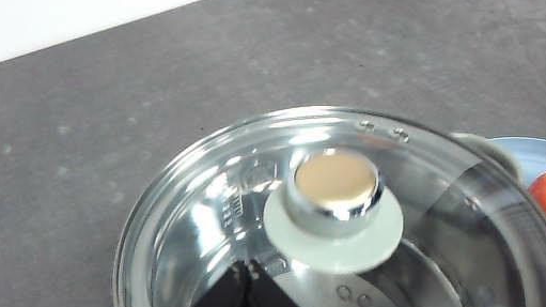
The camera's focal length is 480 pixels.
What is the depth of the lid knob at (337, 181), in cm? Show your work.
Actual size ≈ 4.6 cm
Edge pixels: (314, 234), (350, 152)
Size in pixels = √((350 - 314)² + (234 - 152)²) = 90 px
Depth = focal length · actual size / size in pixels = 480 · 4.6 / 90 = 24.5 cm
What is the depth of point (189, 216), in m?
0.323
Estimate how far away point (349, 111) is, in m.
0.350
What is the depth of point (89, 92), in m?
0.634
